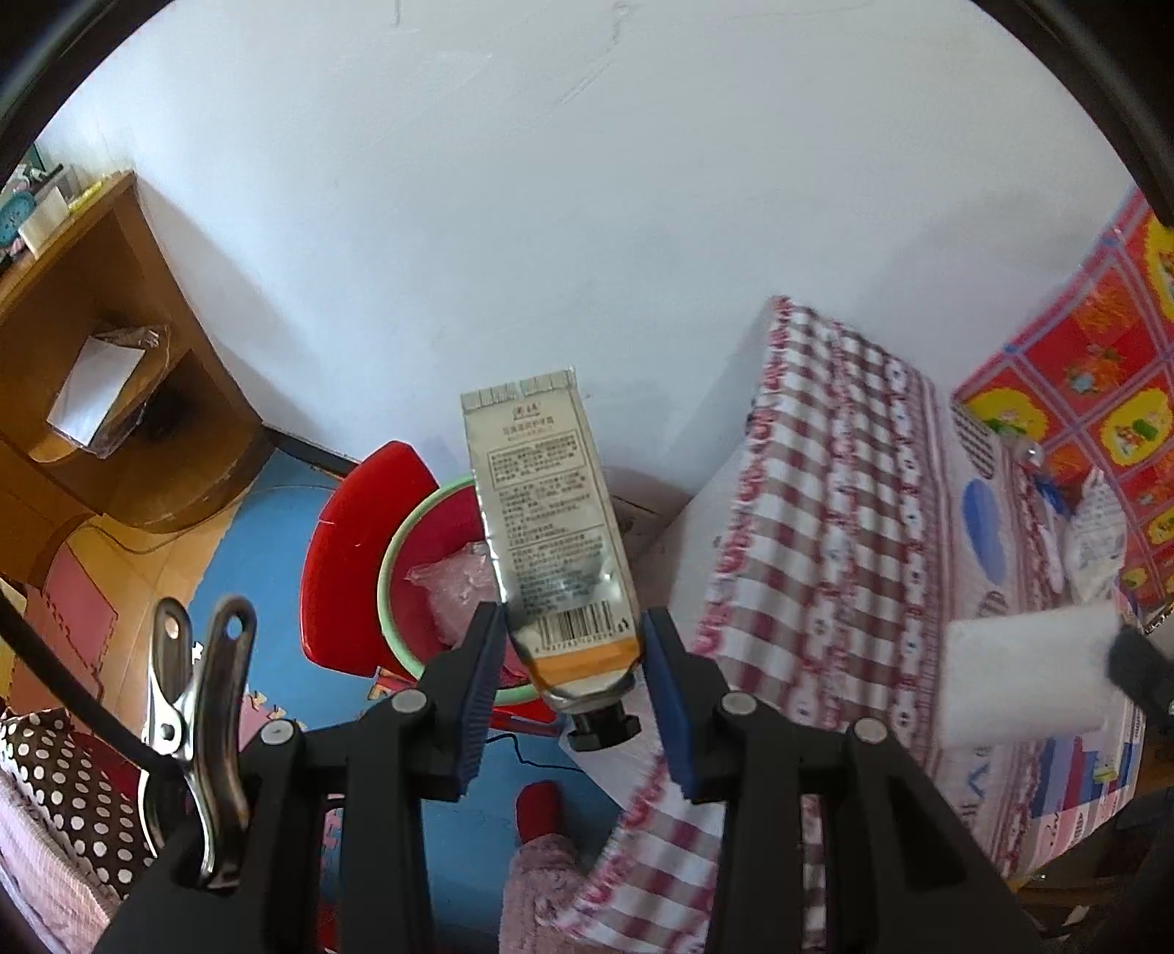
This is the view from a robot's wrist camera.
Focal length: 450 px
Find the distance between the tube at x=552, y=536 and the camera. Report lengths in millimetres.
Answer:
133
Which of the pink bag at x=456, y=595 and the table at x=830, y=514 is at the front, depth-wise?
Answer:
table
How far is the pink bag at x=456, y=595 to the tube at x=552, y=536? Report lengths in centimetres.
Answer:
40.2
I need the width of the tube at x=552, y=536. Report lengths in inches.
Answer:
1.5
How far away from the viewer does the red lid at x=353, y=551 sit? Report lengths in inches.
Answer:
18.5
